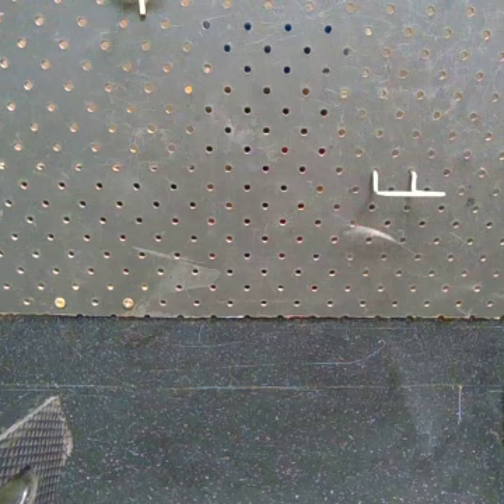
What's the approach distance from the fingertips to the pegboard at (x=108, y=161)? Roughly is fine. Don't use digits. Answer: Twenty-three centimetres
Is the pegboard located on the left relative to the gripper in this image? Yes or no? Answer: Yes
